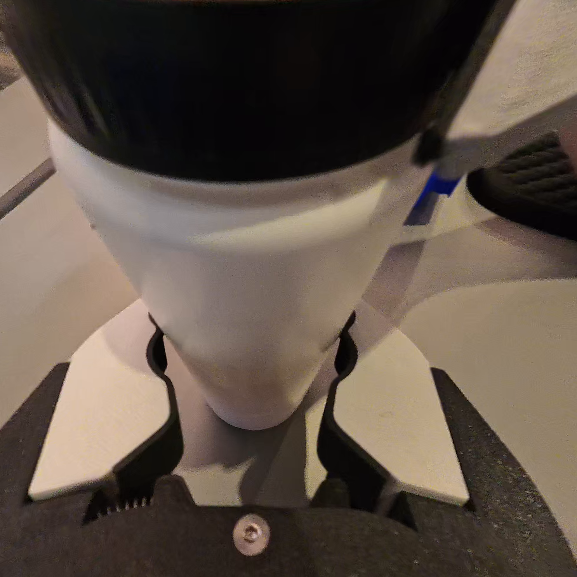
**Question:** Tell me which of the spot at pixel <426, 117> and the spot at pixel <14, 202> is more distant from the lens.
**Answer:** the spot at pixel <14, 202>

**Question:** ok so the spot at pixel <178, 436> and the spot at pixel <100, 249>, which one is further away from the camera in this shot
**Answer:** the spot at pixel <100, 249>

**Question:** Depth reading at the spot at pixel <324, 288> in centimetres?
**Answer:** 6.4 cm

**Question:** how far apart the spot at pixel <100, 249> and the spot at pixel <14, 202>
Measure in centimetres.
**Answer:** 11.6 cm

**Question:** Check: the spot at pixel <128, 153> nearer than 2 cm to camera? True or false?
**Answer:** false

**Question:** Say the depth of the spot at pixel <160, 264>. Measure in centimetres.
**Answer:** 5.5 cm

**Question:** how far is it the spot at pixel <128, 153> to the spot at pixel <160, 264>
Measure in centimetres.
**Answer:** 2.0 cm

